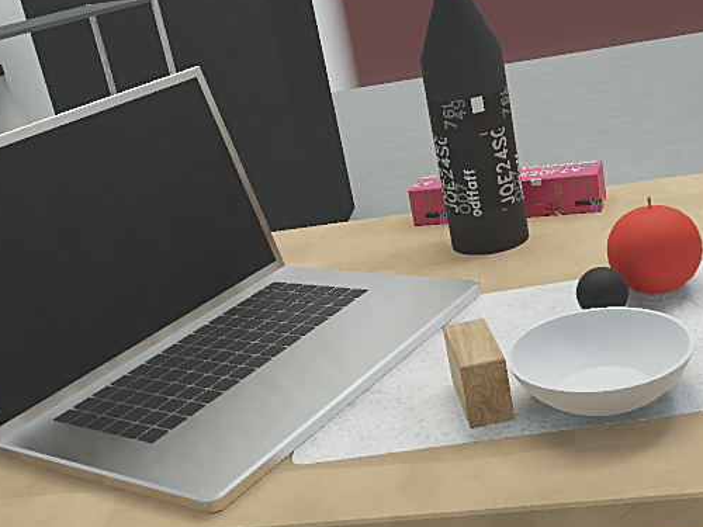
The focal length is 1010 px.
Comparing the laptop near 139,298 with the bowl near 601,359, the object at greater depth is the laptop.
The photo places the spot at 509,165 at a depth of 93.7 cm.
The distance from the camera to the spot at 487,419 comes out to 66.1 cm.
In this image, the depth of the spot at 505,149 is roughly 93.1 cm.
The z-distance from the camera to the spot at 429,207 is 106.3 cm.
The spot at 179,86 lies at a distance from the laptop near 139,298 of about 20.8 cm.
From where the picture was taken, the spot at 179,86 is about 94.5 cm away.
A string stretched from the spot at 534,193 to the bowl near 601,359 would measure 34.7 cm.
